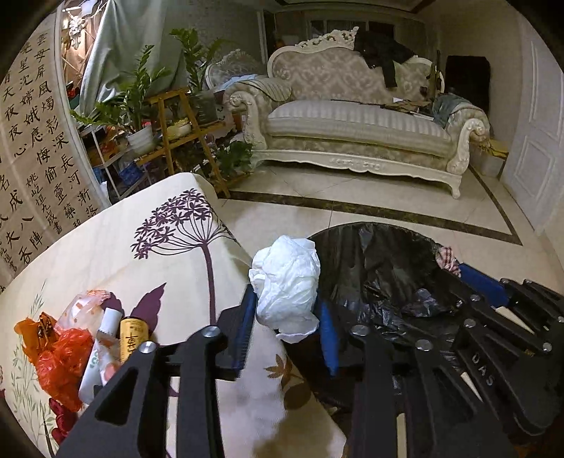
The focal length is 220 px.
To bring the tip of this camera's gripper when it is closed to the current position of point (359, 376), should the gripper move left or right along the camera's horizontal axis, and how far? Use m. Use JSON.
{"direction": "right", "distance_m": 0.025}

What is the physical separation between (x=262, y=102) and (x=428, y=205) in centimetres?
129.9

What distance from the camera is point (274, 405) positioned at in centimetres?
9.9

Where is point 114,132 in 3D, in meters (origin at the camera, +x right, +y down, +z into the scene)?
(-1.184, -0.725, 1.018)

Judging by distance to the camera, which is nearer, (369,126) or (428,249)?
(428,249)

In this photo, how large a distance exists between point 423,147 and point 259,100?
1110 millimetres

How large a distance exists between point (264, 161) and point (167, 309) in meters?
1.54

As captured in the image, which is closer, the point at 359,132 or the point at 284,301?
the point at 284,301

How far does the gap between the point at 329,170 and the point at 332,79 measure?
2.826ft

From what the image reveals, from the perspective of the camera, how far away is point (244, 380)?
0.11m

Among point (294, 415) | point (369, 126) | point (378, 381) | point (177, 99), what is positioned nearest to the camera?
point (378, 381)

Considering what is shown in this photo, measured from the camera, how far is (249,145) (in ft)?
4.42

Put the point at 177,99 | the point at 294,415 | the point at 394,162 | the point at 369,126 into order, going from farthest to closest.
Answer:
1. the point at 394,162
2. the point at 369,126
3. the point at 177,99
4. the point at 294,415

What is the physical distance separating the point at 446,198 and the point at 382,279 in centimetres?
141.1

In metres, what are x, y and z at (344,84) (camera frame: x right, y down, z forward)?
(0.506, -1.298, 1.453)

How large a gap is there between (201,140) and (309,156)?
0.72 m

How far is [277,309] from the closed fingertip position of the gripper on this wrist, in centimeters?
3.4

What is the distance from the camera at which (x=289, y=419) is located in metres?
0.09

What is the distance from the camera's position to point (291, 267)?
104mm

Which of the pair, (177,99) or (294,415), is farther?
(177,99)

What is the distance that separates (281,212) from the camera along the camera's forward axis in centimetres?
123.4

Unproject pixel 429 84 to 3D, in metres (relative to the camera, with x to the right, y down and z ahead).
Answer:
(1.210, -1.276, 1.152)

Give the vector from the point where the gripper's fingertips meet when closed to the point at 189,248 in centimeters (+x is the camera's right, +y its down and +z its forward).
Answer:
(-9.3, -2.3, 6.8)

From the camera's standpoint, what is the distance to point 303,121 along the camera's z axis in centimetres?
122.5

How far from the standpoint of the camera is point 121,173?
101.2 centimetres

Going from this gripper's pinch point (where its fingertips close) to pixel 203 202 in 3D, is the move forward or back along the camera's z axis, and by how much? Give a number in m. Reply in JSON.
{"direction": "forward", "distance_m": 0.127}

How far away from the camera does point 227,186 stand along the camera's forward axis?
148.6 cm
